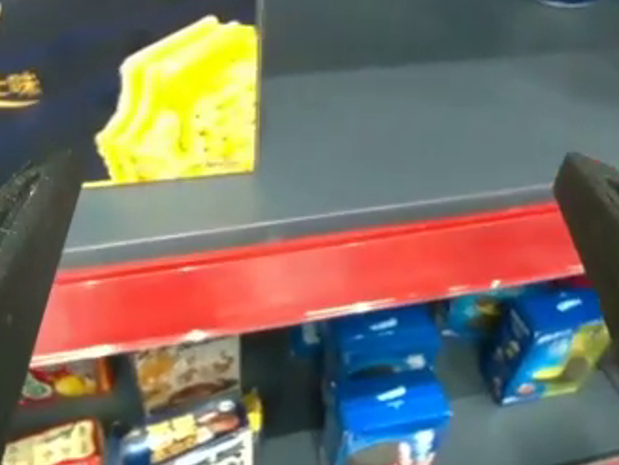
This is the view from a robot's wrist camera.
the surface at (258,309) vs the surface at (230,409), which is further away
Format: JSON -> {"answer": "surface at (230,409)"}
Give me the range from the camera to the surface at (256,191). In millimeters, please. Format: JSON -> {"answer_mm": 306}
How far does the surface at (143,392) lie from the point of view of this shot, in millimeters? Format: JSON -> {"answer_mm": 619}
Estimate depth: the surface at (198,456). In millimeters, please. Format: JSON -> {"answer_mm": 470}
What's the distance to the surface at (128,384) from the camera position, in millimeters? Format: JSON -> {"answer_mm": 665}
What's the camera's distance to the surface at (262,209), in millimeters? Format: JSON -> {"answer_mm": 297}
